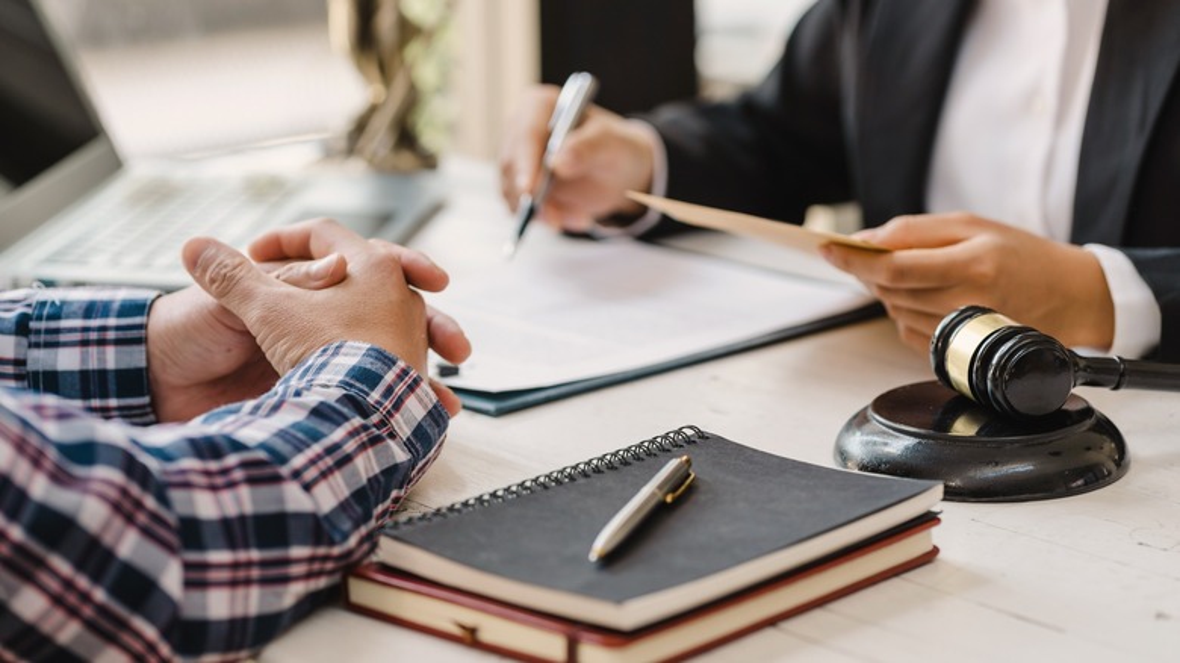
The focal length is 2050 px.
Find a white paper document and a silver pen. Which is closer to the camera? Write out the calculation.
White paper document: pixel (617, 311), depth ≈ 117.9 cm
Silver pen: pixel (557, 136), depth ≈ 131.1 cm
Comparison: 117.9 < 131.1
Closer: white paper document
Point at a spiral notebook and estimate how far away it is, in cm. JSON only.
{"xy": [667, 545], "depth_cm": 83.2}
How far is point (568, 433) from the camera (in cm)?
100.6
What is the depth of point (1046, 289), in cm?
107.5
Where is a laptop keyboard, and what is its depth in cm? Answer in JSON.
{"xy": [173, 220], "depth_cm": 132.2}
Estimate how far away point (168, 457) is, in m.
0.832
